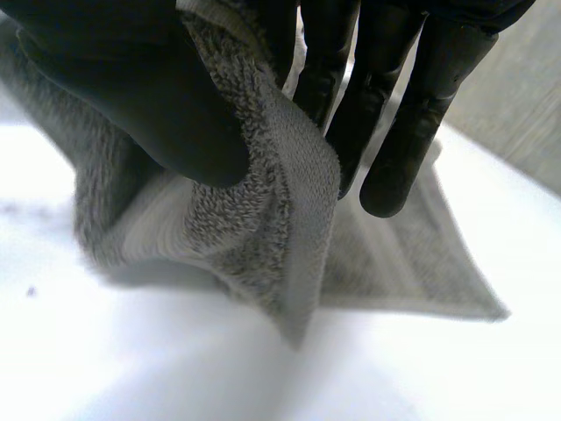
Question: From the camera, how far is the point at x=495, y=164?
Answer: The z-distance from the camera to the point at x=495, y=164 is 56.0 centimeters.

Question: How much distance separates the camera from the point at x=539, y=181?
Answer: From the viewpoint of this photo, the point at x=539, y=181 is 54.5 centimeters away.

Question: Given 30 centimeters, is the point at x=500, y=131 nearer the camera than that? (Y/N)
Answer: N

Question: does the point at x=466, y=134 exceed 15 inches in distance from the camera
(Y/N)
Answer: Y

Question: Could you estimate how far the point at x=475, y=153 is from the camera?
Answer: The point at x=475, y=153 is at a depth of 56.5 centimeters.

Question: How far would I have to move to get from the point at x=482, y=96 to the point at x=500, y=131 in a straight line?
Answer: As the crow flies, the point at x=482, y=96 to the point at x=500, y=131 is 6.6 centimeters.

